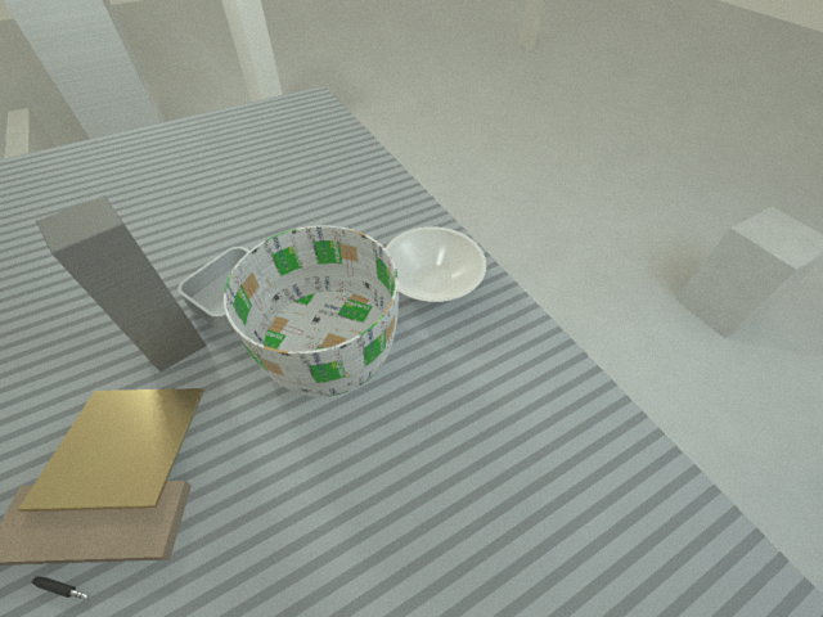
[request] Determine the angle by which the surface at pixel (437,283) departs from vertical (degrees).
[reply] 90
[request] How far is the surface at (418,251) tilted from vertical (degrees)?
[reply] 52
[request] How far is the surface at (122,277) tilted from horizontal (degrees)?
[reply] 90
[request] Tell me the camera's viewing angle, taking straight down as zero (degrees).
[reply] 39
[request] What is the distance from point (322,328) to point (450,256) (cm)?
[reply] 18.2
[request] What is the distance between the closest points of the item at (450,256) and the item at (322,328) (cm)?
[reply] 1.0
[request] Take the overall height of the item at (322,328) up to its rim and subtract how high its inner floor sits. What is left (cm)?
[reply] 9.1
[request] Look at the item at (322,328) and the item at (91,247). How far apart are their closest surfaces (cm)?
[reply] 5.2
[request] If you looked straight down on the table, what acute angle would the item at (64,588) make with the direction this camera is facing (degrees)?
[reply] 77
